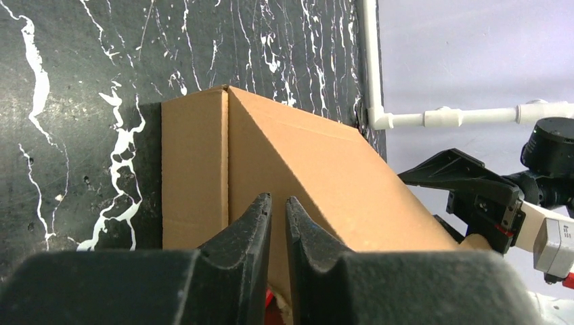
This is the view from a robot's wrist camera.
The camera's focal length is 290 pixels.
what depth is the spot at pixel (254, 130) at Around 6.6 inches
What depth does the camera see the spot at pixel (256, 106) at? Around 7.2 inches
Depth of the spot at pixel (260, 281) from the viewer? Around 4.0 inches
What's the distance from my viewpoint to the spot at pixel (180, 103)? Around 7.7 inches
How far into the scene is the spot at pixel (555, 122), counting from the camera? Around 13.3 inches
